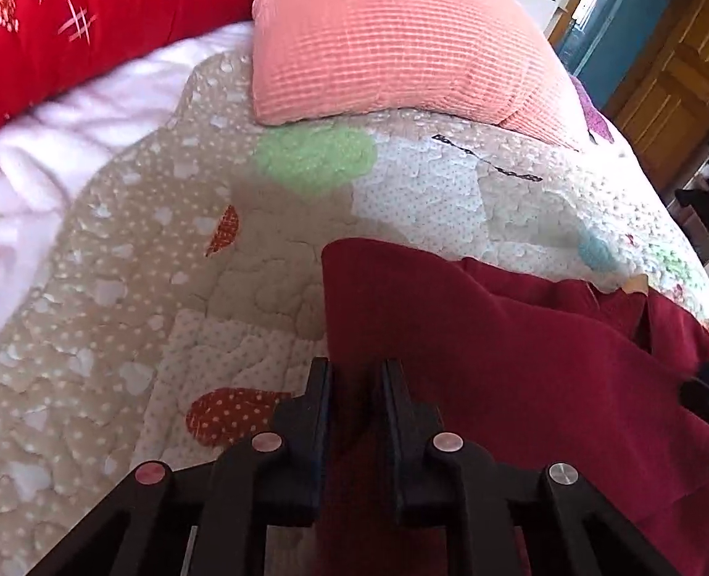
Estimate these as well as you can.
At which pixel can you see a quilted bed, and how far away, in mm?
=> (114, 311), 143 mm
Tell me the distance from the viewpoint to the spot at pixel (628, 23). In mm, please.
=> 1859 mm
closest to cam between the spot at pixel (617, 40) and the spot at pixel (81, 398)?
=> The spot at pixel (81, 398)
Need the farther of the pink pillow at (391, 20) and the spot at pixel (114, 314) from the camera.
=> The pink pillow at (391, 20)
Okay, the maroon garment at (515, 372) versus the spot at pixel (635, 93): which one's closer to the camera?
=> The maroon garment at (515, 372)
